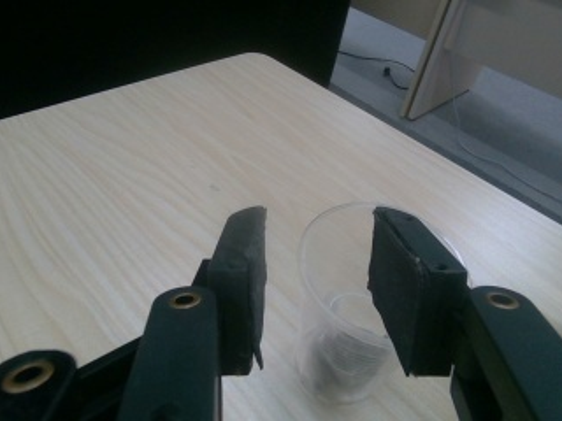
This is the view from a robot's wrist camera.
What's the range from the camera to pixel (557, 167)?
It's about 152.6 cm away.

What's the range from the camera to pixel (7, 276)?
It's about 23.9 cm away.

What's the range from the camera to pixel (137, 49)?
It's about 72.1 cm away.

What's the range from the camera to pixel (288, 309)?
It's about 24.1 cm away.

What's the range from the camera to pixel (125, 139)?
It's about 34.5 cm away.

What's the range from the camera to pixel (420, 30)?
It's about 143.1 cm away.

